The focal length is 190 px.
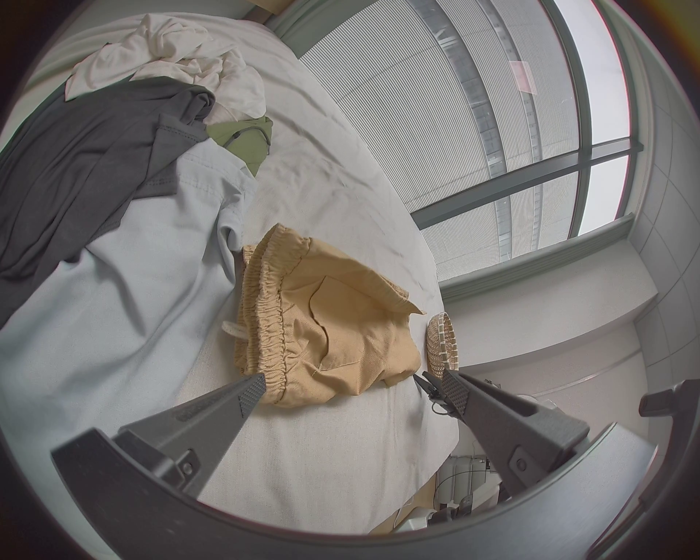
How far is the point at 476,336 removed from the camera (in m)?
1.71

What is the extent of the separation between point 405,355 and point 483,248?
1.68m

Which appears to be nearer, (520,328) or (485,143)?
(485,143)

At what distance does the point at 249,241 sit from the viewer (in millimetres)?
197

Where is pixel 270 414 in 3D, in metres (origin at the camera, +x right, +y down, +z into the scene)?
(-0.082, 0.137, 0.160)

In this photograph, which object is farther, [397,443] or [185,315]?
[397,443]

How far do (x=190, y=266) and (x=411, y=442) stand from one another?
55.2 cm

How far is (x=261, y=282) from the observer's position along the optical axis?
0.452 ft

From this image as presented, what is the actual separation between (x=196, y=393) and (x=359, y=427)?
9.73 inches

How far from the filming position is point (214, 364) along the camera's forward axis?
0.14 metres

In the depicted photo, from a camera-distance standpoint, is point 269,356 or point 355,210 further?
point 355,210

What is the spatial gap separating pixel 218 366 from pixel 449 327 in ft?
2.74

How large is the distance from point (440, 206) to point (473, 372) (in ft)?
6.02

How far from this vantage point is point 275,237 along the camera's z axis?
0.13 meters

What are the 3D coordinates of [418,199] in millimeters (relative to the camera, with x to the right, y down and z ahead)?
(525, -625, 1338)

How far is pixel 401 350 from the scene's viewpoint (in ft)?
1.19

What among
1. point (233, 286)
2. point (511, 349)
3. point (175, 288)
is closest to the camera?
point (175, 288)

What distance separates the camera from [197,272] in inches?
5.29

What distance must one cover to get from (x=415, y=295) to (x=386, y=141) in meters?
0.98

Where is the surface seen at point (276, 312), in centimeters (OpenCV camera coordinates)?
(-6.1, 2.7, 15.0)

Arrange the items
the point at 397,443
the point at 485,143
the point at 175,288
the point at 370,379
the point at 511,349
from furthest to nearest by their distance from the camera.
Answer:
the point at 511,349, the point at 485,143, the point at 397,443, the point at 370,379, the point at 175,288

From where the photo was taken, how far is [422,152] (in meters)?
1.04

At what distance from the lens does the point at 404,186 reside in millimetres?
1257
